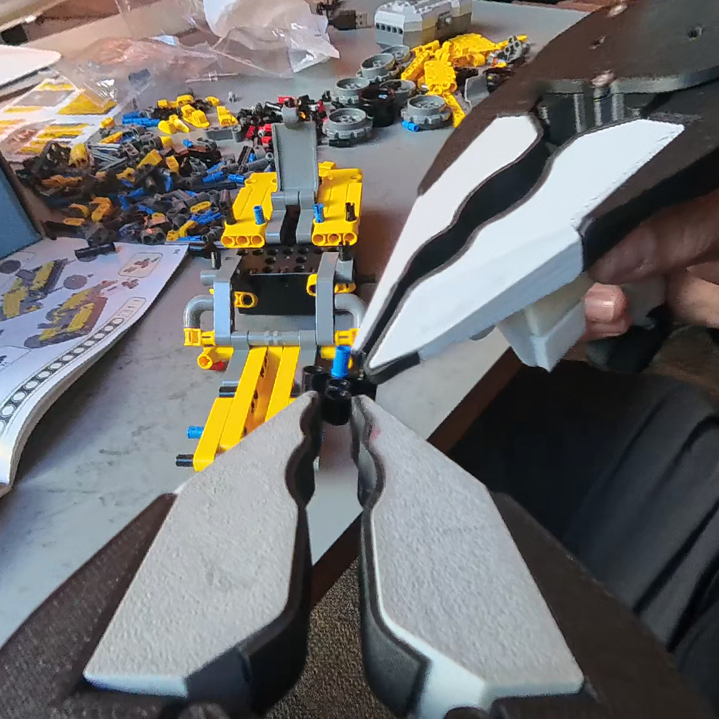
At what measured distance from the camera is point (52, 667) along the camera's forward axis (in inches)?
2.26

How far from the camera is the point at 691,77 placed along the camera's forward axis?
0.154 metres

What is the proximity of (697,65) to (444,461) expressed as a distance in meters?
0.131

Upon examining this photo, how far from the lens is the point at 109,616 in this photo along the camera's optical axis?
0.065 m

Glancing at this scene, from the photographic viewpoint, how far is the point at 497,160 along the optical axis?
17.5 cm

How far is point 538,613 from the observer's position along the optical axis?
0.224 ft

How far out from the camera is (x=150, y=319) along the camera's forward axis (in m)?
0.282

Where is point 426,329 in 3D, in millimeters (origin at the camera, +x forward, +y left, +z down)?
(146, -18, -6)

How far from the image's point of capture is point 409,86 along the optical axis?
1.578ft

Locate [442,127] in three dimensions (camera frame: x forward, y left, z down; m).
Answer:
(0.450, -0.065, -0.177)

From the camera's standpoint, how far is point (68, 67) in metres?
0.492

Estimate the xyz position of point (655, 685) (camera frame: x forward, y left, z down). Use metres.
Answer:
(0.059, -0.037, 0.042)

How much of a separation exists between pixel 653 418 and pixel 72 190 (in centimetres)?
43.0

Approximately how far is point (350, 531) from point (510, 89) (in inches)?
6.71

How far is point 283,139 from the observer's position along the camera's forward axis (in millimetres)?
299
